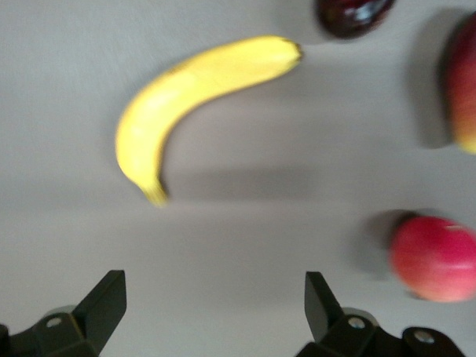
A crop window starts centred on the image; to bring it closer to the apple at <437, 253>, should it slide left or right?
right
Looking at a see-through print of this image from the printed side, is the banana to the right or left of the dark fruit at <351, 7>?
left
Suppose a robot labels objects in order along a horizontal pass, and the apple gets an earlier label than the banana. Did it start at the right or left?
right
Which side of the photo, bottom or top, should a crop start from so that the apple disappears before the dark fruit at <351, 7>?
bottom
